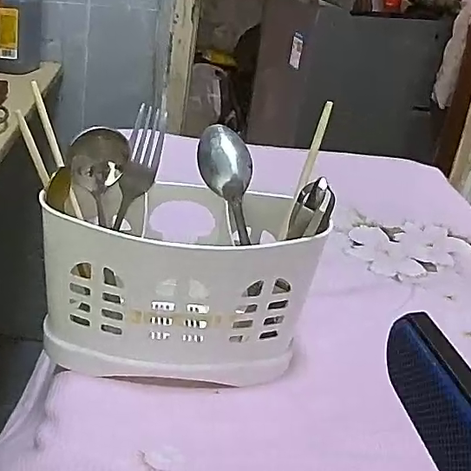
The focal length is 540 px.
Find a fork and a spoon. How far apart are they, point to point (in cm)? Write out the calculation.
Fork: at (140, 158), depth ≈ 36.3 cm
Spoon: at (96, 158), depth ≈ 34.3 cm
Offset across the image ≈ 2.7 cm
Depth offset = 36.3 - 34.3 = 2.0 cm
Distance = sqrt(offset across the image^2 + depth offset^2) = sqrt(2.7^2 + 2.0^2) = 3.4 cm
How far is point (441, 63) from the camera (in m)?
1.421
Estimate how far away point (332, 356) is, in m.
0.396
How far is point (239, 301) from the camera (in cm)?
32.8
